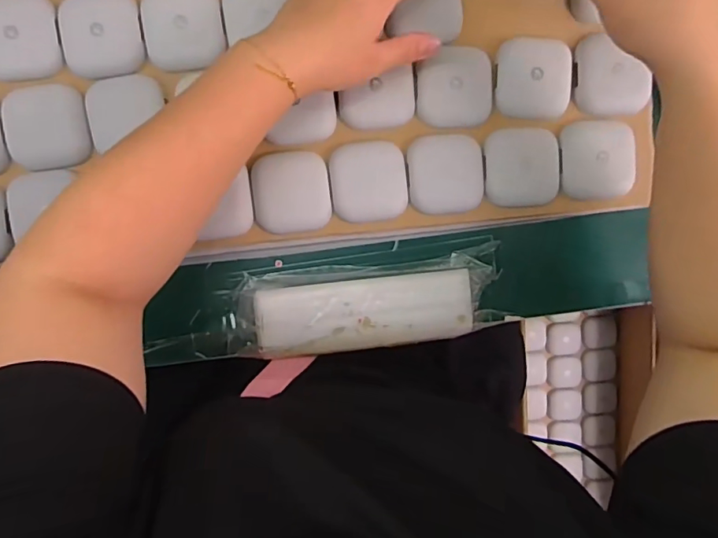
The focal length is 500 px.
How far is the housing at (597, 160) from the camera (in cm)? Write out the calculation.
Edge pixels: (597, 120), (597, 200)
Physical span ≈ 6.8 cm
Apparent span = 200 - 120 = 80 px
Distance from the camera = focal length · physical span / apparent span = 500 · 6.8 / 80 = 42.5 cm
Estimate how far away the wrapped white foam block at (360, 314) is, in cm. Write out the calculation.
Edge pixels: (253, 327), (471, 303)
Physical span ≈ 19.6 cm
Apparent span = √((471 - 253)² + (327 - 303)²) = 219 px
Distance from the camera = focal length · physical span / apparent span = 500 · 19.6 / 219 = 44.7 cm
